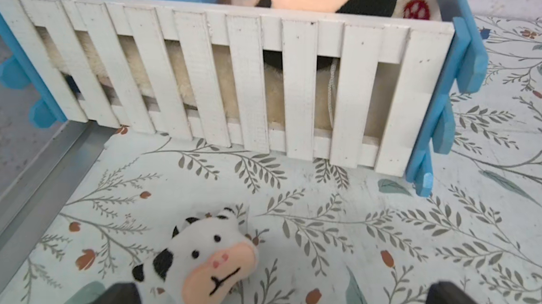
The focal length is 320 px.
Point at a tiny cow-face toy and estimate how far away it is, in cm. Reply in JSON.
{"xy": [210, 257], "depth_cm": 15.8}
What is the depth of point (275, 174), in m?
0.220
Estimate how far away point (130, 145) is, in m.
0.236
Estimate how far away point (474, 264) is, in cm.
18.2
